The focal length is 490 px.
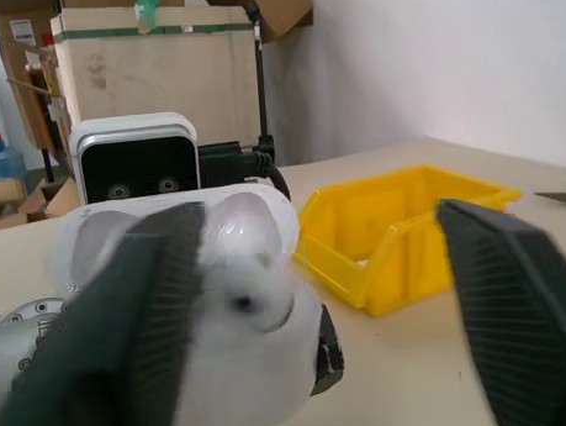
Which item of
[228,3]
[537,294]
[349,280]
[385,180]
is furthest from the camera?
[228,3]

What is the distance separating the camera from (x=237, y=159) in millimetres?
226

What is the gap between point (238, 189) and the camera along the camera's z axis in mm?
124

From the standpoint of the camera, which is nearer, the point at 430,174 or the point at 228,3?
the point at 430,174

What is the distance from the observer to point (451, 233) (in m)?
0.095

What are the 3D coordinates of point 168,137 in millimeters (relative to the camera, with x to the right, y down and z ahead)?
(-46, -30, 196)

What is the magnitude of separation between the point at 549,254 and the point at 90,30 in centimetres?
100.9

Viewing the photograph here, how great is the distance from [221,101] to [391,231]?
2.644 ft

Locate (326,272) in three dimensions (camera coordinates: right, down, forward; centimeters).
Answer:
(3.6, 4.9, 40.6)

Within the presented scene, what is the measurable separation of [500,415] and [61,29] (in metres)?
1.036

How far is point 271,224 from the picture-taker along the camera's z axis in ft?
0.360

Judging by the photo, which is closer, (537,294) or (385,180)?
(537,294)

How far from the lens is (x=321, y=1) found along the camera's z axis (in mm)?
1119

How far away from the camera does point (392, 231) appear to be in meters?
0.359

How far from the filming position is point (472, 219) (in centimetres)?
8.5

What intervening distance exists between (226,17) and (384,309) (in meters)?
0.842

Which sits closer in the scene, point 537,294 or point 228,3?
point 537,294

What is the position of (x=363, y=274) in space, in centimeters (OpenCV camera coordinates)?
(6.1, 4.6, 36.9)

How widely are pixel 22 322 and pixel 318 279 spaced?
24.5 centimetres

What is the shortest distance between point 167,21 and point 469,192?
75.7cm

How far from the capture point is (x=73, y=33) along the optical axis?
0.912 meters

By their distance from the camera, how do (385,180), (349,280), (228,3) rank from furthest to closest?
1. (228,3)
2. (385,180)
3. (349,280)

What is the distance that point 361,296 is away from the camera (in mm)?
372
